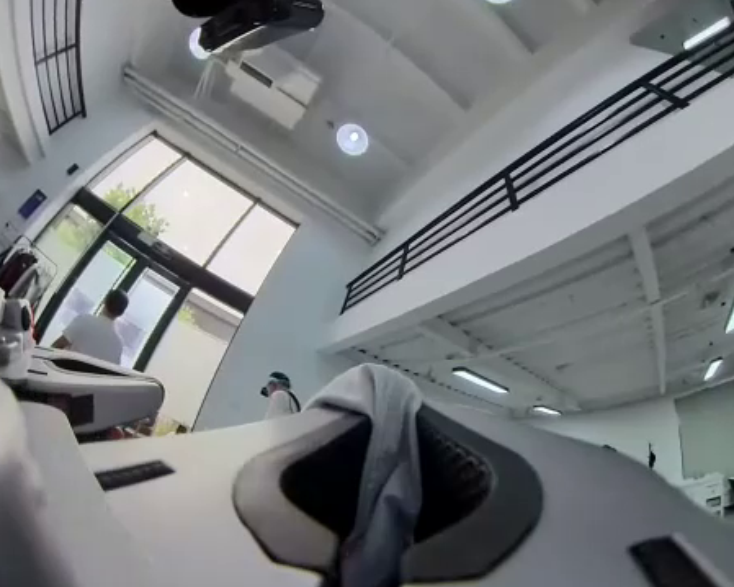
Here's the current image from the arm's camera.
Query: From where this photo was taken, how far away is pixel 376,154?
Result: The distance between the lens and pixel 376,154 is 418.8 cm.
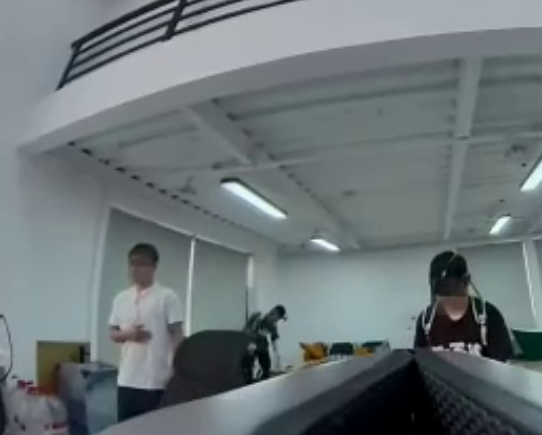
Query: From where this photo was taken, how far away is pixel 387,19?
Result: The distance between the lens and pixel 387,19 is 138.6 cm.
